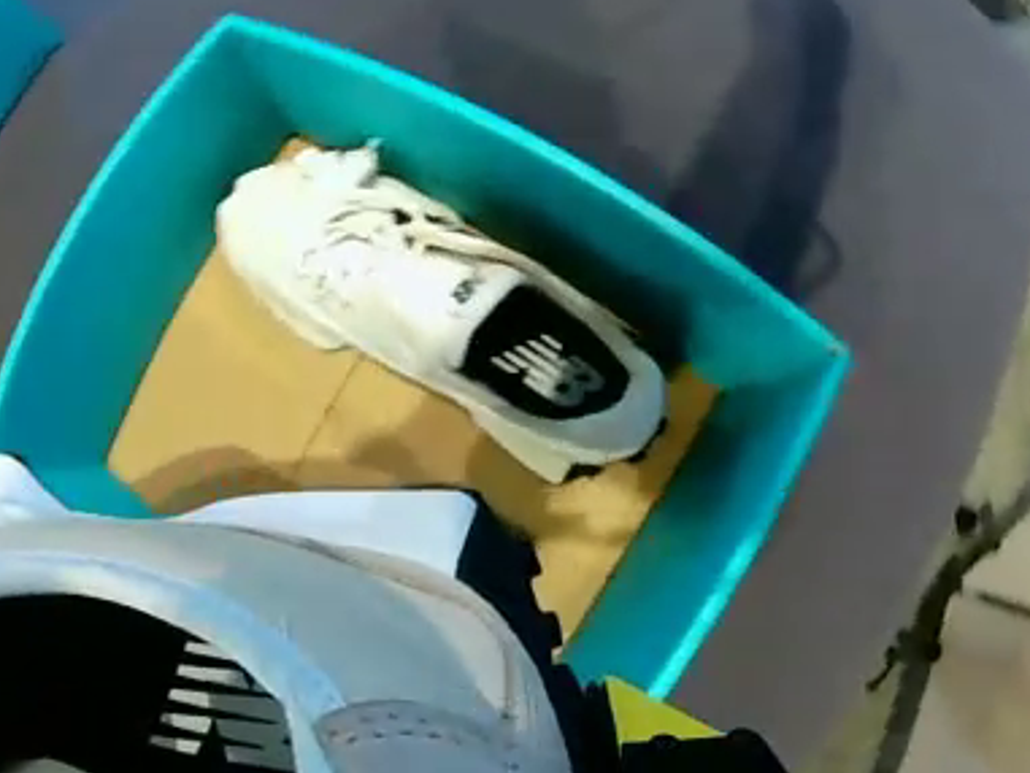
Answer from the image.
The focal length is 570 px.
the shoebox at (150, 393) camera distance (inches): 12.9
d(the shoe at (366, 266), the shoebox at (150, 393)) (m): 0.215
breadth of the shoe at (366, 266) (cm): 7.4
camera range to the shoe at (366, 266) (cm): 25.4
